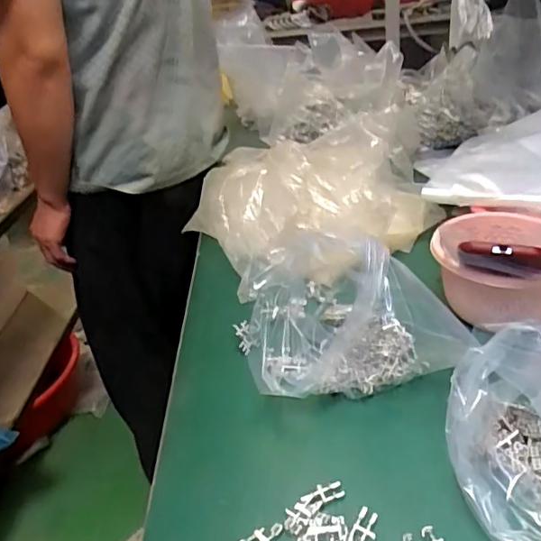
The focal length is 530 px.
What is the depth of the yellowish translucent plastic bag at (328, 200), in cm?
76.5
